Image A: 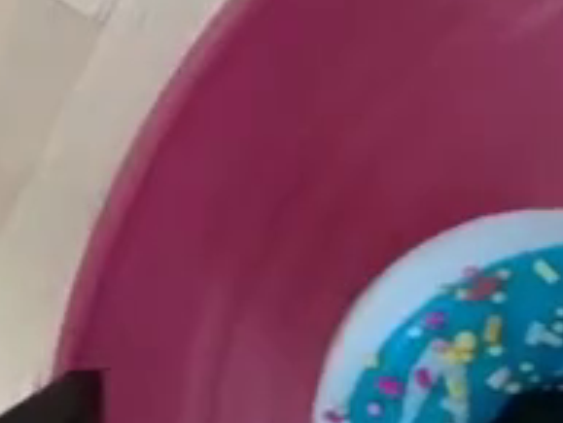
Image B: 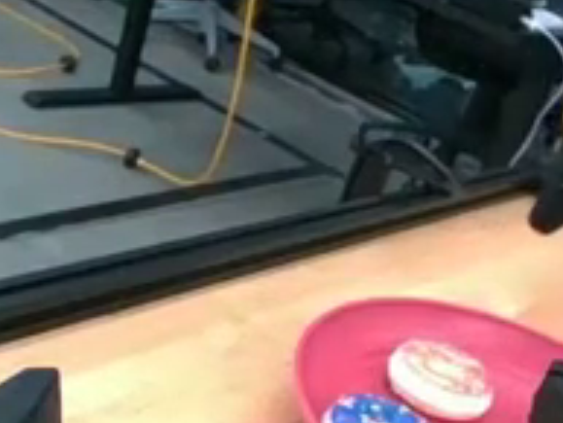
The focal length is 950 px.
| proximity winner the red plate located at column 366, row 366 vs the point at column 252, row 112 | red plate located at column 366, row 366 |
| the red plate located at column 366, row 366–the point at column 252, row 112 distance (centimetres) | 314.6 |
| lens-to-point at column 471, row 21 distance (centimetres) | 215.0 |
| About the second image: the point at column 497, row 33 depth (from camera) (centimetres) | 211.2 |
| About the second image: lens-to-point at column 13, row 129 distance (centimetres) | 279.7 |
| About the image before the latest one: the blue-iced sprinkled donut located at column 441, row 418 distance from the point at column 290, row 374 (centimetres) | 2.9 |
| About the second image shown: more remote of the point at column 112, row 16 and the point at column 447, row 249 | point at column 112, row 16 |
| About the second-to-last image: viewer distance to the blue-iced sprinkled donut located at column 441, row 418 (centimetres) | 9.7 |
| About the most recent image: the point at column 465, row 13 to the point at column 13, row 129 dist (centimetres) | 138.6 |
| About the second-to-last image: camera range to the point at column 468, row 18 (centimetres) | 11.4 |
